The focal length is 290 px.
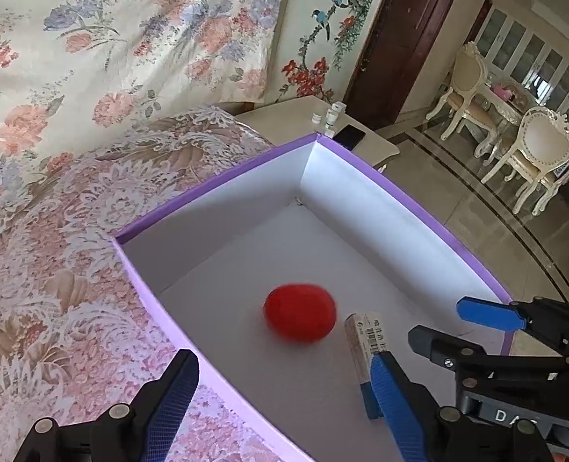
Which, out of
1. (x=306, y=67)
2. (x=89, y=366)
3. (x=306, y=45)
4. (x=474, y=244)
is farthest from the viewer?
(x=474, y=244)

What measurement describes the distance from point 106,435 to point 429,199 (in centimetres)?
194.1

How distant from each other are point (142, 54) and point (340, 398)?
0.75 metres

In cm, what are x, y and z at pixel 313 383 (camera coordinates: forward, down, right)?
(24.4, 14.3, 2.8)

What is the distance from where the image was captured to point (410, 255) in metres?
0.30

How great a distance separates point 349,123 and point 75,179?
3.159 ft

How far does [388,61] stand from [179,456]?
6.371 ft

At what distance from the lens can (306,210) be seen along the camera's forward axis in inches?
15.09

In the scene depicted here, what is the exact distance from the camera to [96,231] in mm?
308

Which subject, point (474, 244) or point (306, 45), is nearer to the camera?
point (306, 45)

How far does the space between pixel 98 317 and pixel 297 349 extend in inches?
8.32

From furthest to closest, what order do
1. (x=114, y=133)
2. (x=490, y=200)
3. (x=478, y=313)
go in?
(x=490, y=200) > (x=114, y=133) > (x=478, y=313)

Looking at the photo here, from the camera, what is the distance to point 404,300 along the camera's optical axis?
12.97 inches

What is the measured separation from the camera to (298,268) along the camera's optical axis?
32.5cm

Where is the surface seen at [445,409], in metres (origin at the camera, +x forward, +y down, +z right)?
(0.062, 0.050, 0.048)

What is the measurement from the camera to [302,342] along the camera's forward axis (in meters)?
0.27

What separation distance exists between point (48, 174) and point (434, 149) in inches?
101.96

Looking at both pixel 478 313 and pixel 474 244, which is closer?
pixel 478 313

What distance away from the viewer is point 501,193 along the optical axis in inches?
84.53

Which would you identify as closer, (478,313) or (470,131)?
(478,313)

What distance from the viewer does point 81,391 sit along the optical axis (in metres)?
0.19

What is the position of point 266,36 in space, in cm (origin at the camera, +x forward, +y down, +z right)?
(73.0, -59.7, -5.3)

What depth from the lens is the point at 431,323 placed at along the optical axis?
12.40 inches
